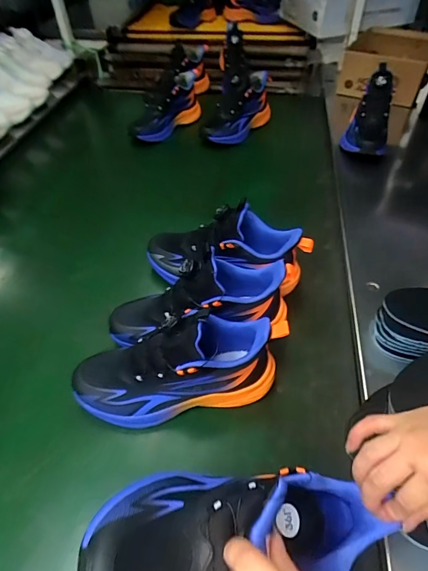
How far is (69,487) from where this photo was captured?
16.02 inches

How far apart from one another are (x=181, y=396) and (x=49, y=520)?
18.7 cm

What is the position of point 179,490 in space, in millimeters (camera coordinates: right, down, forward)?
(-27, 162, 286)

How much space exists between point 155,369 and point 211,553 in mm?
193

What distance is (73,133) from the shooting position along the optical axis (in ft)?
4.14

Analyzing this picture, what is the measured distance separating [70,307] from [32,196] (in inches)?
19.78

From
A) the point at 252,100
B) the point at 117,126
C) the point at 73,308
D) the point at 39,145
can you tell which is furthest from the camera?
the point at 117,126

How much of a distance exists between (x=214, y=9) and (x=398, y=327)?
192.6 cm

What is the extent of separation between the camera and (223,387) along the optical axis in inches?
16.69

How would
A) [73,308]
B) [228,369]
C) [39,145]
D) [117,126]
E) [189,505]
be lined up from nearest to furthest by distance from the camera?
[189,505]
[228,369]
[73,308]
[39,145]
[117,126]

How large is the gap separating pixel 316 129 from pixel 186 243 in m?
0.78

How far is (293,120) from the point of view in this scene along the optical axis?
1123 mm

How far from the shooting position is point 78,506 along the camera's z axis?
393 millimetres

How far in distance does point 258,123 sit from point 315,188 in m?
0.31

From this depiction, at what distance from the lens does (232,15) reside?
66.92 inches

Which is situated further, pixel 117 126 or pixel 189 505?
pixel 117 126

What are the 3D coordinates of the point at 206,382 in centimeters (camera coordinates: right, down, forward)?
(-0.9, 11.0, 41.1)

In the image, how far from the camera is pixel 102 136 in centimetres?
137.6

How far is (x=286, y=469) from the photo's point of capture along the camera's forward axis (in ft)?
0.94

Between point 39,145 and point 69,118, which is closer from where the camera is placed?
point 39,145

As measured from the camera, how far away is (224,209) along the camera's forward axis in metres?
0.53

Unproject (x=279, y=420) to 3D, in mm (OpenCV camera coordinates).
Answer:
(81, 168, 453)
